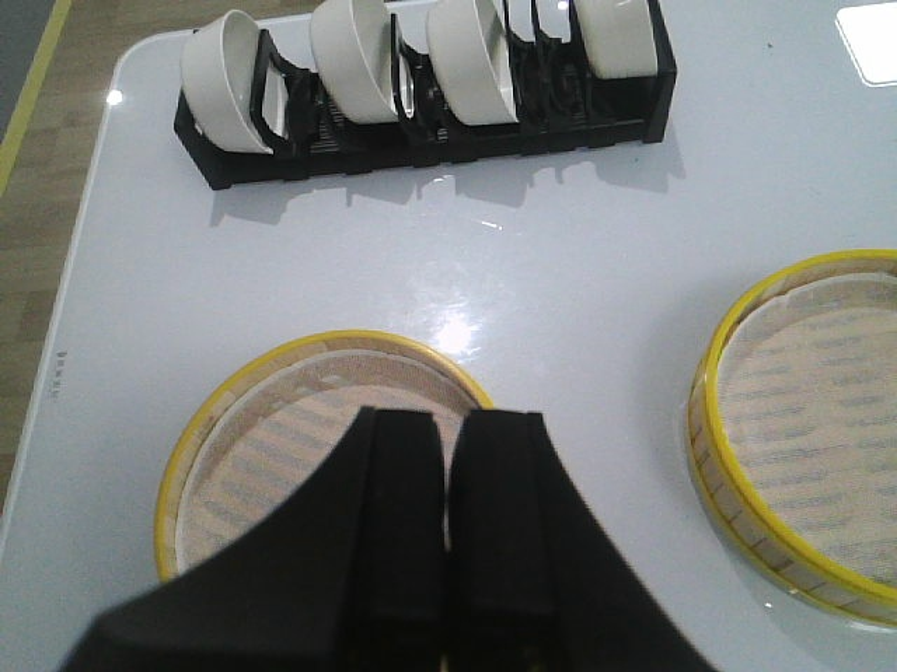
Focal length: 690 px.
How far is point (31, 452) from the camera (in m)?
0.518
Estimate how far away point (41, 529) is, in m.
0.488
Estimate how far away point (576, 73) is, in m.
0.615
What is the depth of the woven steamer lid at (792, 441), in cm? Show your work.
True size ~ 19.7 cm
Edge pixels: (792, 266), (792, 592)
Size in the image = 592 - 266 = 326 px
Depth = focal length * true size / size in the image = 690 * 19.7 / 326 = 41.7 cm
